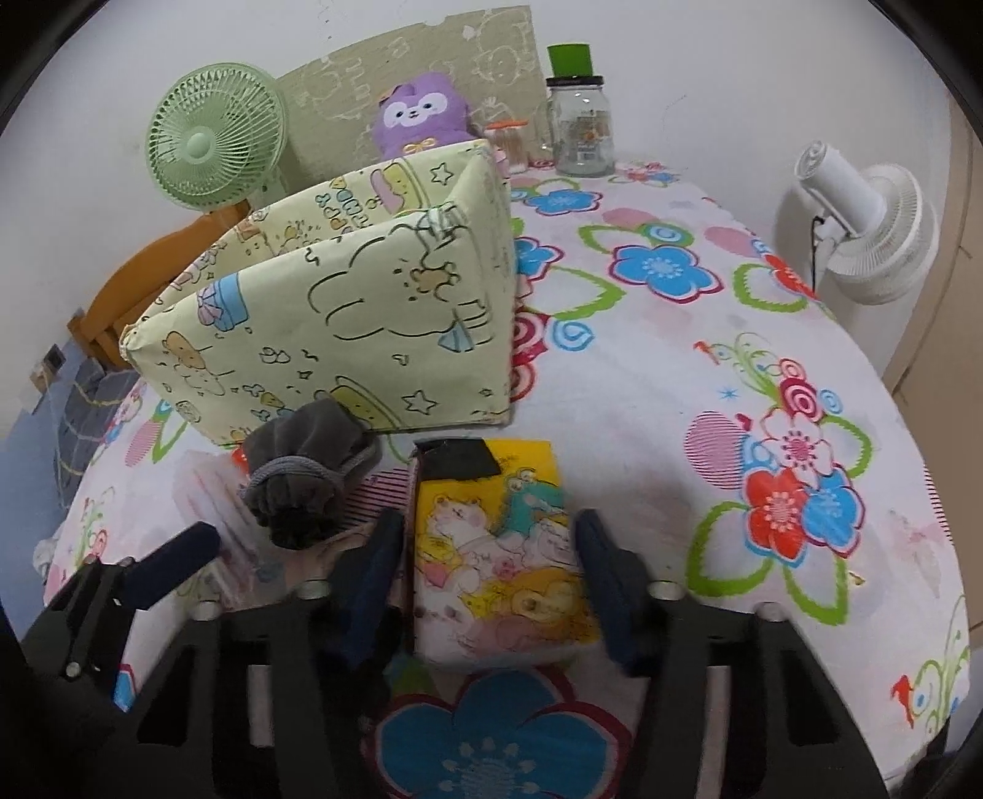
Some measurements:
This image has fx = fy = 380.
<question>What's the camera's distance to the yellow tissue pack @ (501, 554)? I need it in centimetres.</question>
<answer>approx. 10.0 centimetres</answer>
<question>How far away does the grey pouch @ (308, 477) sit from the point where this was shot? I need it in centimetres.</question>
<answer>approx. 12.9 centimetres</answer>
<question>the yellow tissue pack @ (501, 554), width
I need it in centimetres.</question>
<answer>approx. 4.4 centimetres</answer>
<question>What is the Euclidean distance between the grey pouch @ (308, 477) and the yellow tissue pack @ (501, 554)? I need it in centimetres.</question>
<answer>approx. 7.8 centimetres</answer>
